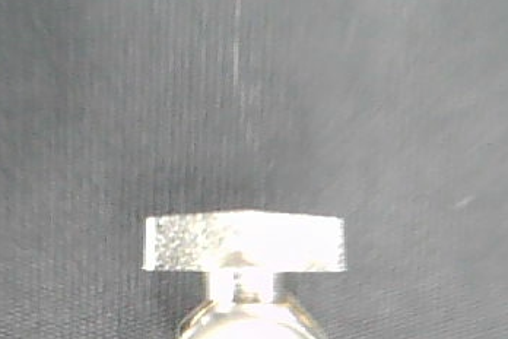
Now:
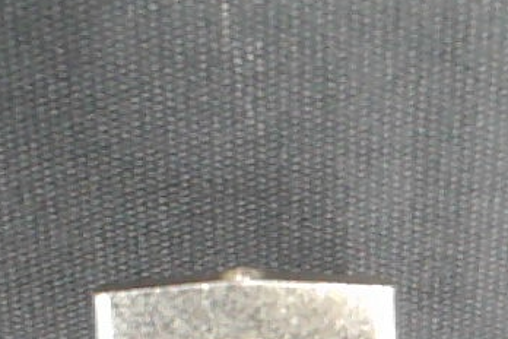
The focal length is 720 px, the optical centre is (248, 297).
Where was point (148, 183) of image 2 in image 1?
[172, 180]
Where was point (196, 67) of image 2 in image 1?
[213, 101]
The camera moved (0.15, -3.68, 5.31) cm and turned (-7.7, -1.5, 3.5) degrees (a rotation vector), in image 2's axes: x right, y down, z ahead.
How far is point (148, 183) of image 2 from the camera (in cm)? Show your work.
Same point in image 1: (172, 180)
Lens distortion: small
Without the rotation = (172, 180) rotated by (7.7, 1.5, -3.5) degrees = (179, 83)
Disparity in y = 83 − 183 = -100 px
Pixels from centre = 83 − 297 = -214 px
Depth = (focal length × move down − pixels from centre × move ahead) ÷ disparity = (720 × (-3.68) − (-214) × 5.31) ÷ (-100) = (-2649.6 − (-1136.34)) ÷ (-100) = -1513.26 ÷ (-100) = 15.1 cm
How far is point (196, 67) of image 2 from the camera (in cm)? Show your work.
Same point in image 1: (213, 101)
Lens distortion: small
Without the rotation = (213, 101) rotated by (7.7, 1.5, -3.5) degrees = (215, -5)
Disparity in y = -5 − 67 = -72 px
Pixels from centre = -5 − 297 = -302 px
Depth = (focal length × move down − pixels from centre × move ahead) ÷ disparity = (720 × (-3.68) − (-302) × 5.31) ÷ (-72) = (-2649.6 − (-1603.62)) ÷ (-72) = -1045.98 ÷ (-72) = 14.5 cm
